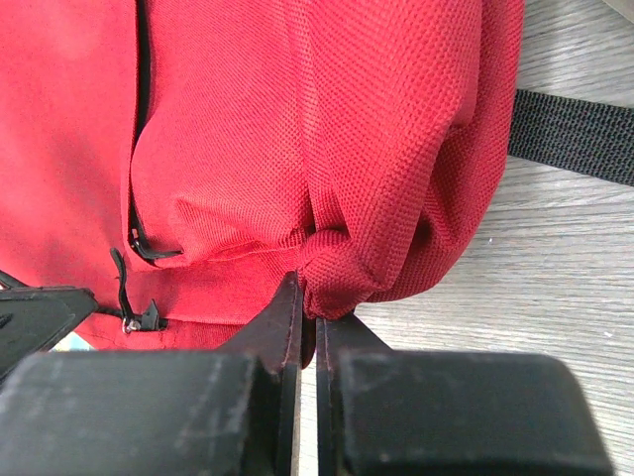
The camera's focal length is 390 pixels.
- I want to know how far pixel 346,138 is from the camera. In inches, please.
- around 3.6 in
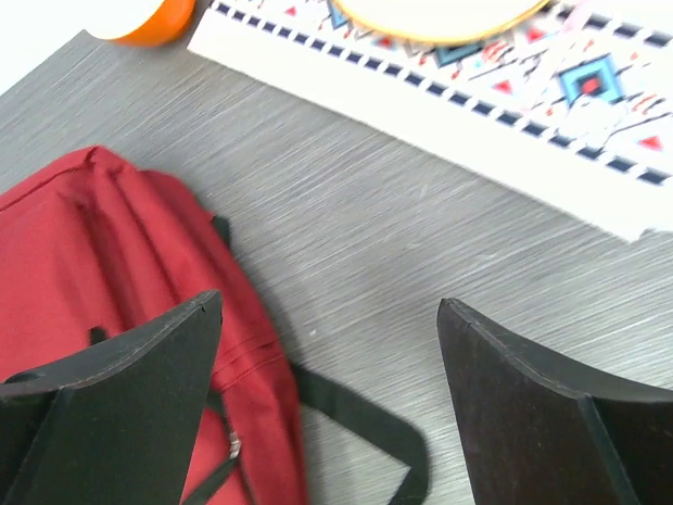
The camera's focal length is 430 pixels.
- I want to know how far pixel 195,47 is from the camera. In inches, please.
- around 15.4 in
